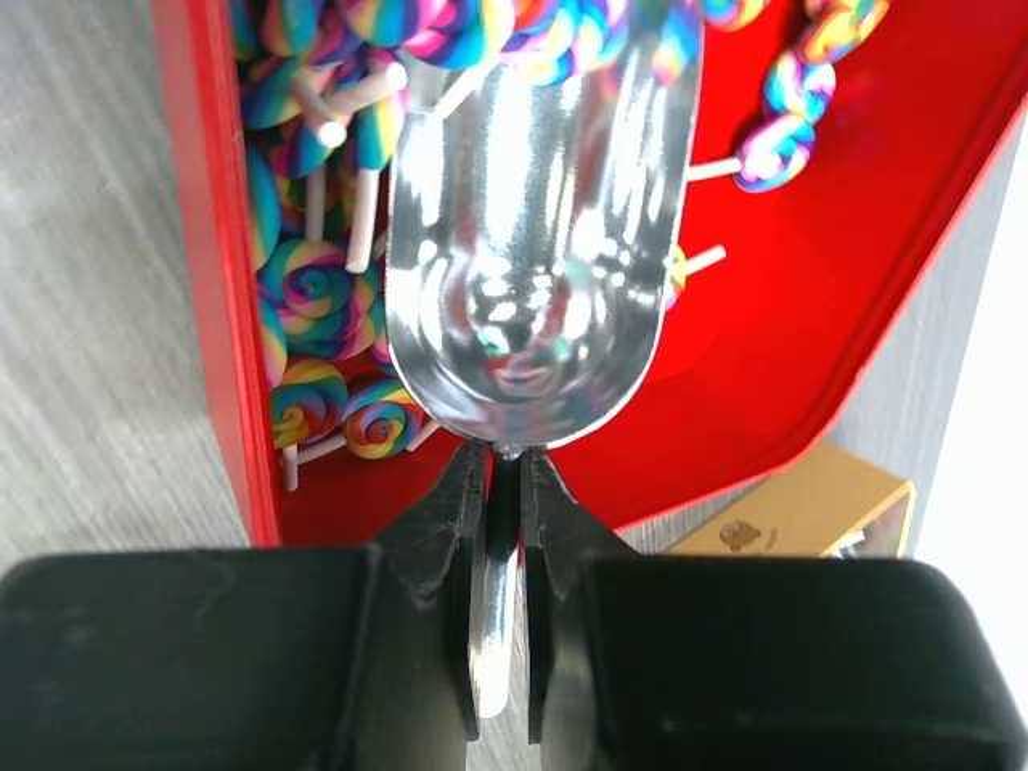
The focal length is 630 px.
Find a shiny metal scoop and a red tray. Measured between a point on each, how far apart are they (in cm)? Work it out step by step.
Shiny metal scoop: at (537, 199), depth ≈ 13.4 cm
Red tray: at (773, 333), depth ≈ 23.0 cm
Offset in the image plane ≈ 9.2 cm
Depth offset = 23.0 − 13.4 = 9.6 cm
Total distance = √(offset in the image plane² + depth offset²) = √(9.2² + 9.6²) = 13.3 cm
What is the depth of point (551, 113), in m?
0.129
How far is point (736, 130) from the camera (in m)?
0.196
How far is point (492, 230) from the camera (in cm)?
13.4
